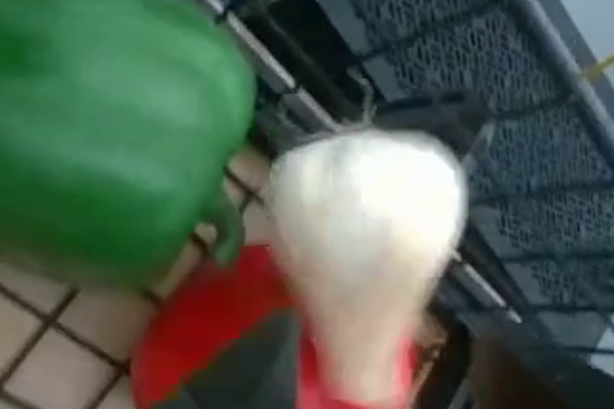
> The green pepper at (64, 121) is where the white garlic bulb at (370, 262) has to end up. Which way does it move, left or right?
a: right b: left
b
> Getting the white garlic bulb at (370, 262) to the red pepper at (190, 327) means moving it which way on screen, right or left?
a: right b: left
b
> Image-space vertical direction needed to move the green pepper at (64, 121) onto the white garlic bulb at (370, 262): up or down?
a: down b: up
a
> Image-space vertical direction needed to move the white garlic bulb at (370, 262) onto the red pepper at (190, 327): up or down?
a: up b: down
b
